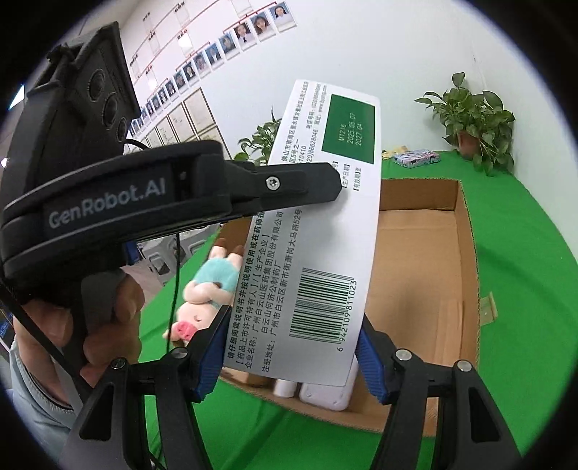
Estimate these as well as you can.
**What distance is the medicine box located at <318, 253> from the camera at (meters)?**
About 0.104 metres.

